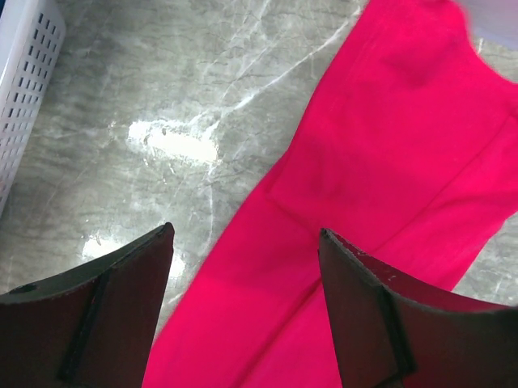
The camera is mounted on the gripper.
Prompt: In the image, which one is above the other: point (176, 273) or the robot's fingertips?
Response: The robot's fingertips.

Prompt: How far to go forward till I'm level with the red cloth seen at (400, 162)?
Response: 0.129 meters.

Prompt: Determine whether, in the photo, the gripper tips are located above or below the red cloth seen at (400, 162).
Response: Below.

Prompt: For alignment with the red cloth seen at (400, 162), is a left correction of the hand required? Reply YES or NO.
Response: NO.

